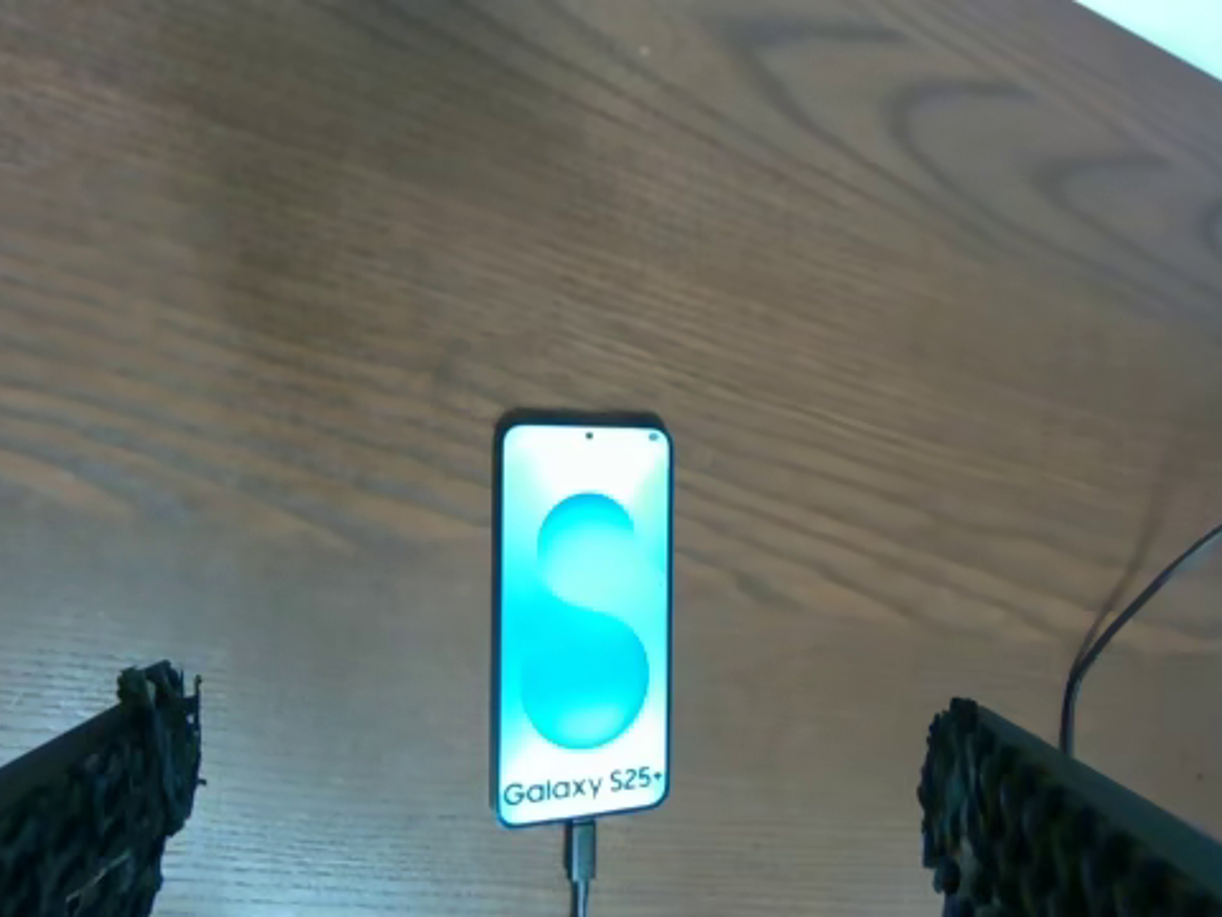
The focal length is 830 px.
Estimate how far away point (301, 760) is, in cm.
29.8
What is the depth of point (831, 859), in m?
0.382
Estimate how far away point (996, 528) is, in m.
0.425
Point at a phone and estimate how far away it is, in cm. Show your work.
Pixel: (584, 462)
Opposite edges: (580, 817), (584, 414)
Size in the image = sqrt((584 - 580)^2 + (817 - 414)^2) = 403 px
Actual size ≈ 16.1 cm
Distance = focal length * actual size / size in the image = 830 * 16.1 / 403 = 33.2 cm
